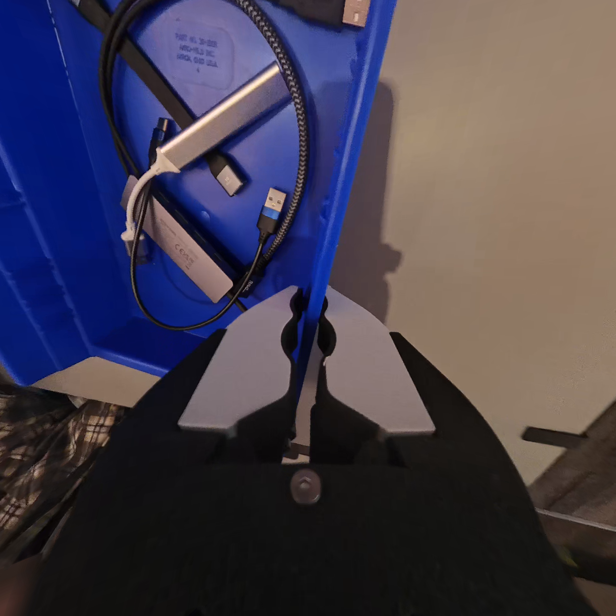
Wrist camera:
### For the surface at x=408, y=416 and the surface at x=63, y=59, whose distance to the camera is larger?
the surface at x=63, y=59

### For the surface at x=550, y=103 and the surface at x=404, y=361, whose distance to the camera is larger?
the surface at x=550, y=103

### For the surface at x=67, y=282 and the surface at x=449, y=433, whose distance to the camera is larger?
the surface at x=67, y=282

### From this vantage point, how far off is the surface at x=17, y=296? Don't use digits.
seventeen centimetres

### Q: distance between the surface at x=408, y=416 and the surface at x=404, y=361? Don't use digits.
two centimetres

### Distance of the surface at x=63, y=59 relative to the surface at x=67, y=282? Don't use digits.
fourteen centimetres

